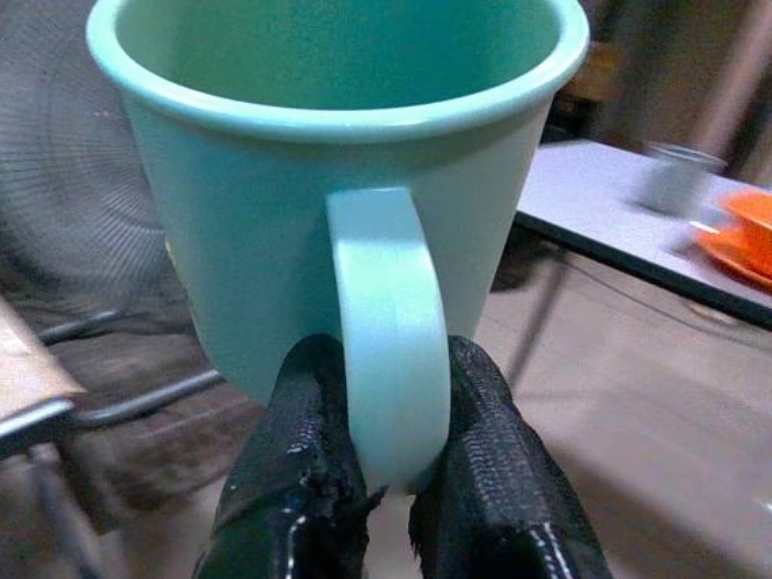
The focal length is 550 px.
The true width of the handle is 1.2 centimetres.
The real-world length of the handle comes to approximately 4.0 centimetres.
